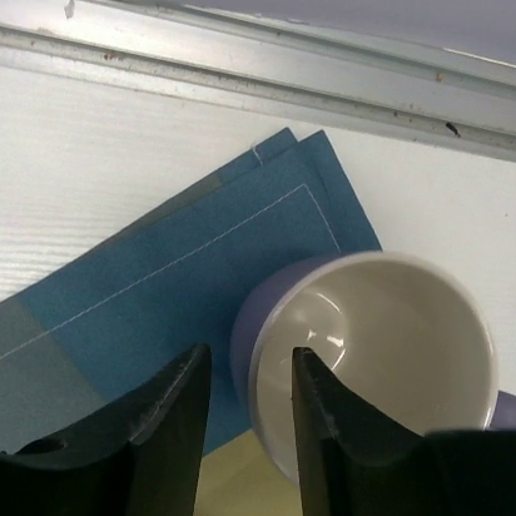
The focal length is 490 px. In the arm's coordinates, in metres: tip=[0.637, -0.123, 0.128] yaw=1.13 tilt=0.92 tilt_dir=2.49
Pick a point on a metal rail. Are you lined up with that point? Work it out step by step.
Metal rail: at (375, 85)
Going straight down, the gripper lands at: (250, 355)
Gap right in the picture ≈ 0.084 m
Gap up in the picture ≈ 0.130 m
Picture right, in the arm's axes = (cos(yaw), sin(yaw)) = (cos(1.13), sin(1.13)) = (0.427, 0.904)
Picture up, in the arm's axes = (-sin(yaw), cos(yaw)) = (-0.904, 0.427)
Move = gap right × picture right + gap up × picture up = 0.084 × (0.427, 0.904) + 0.130 × (-0.904, 0.427) = (-0.082, 0.131) m
New position = tip + move = (0.637, -0.123) + (-0.082, 0.131) = (0.555, 0.008) m
Distance to move = √((-0.082)² + 0.131²) = 0.155 m
Lined up (within 0.02 m)? 0.155 ≥ 0.02, so no
